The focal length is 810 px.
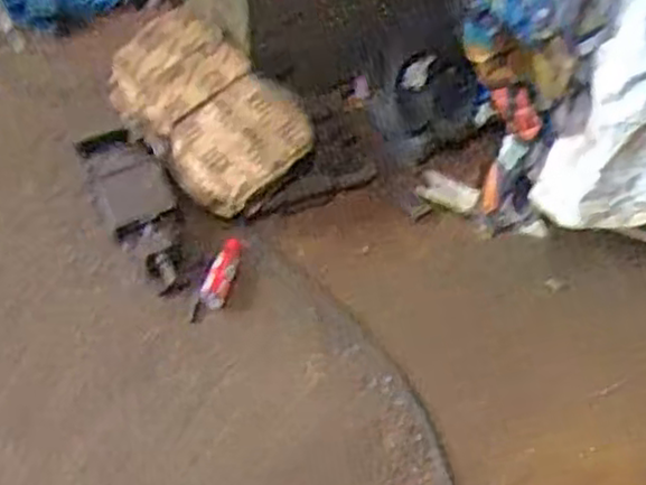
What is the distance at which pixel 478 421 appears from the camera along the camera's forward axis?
64.16 inches

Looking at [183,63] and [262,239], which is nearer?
[183,63]

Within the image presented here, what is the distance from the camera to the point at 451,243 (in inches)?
70.03

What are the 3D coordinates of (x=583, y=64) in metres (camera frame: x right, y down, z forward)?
(0.475, -0.321, 1.485)

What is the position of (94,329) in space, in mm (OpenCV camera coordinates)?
(-470, 182, 1667)

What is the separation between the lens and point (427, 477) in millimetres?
1486

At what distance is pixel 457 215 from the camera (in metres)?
1.763

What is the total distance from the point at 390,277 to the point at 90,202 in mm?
661

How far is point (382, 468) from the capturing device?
4.922 ft

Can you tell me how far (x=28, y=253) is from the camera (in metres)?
1.755

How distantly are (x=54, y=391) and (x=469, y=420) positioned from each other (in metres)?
0.854

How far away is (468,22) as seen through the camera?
5.272ft

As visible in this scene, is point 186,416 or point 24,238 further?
point 24,238

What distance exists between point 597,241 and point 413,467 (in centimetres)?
63.8

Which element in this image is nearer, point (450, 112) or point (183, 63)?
point (183, 63)

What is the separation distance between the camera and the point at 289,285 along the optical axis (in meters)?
1.592

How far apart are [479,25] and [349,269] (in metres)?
0.578

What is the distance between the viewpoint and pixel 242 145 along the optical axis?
162.5cm

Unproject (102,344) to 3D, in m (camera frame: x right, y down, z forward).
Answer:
(-0.451, 0.210, 1.653)

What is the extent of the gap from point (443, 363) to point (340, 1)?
0.785m

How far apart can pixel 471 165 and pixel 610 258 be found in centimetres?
36.3
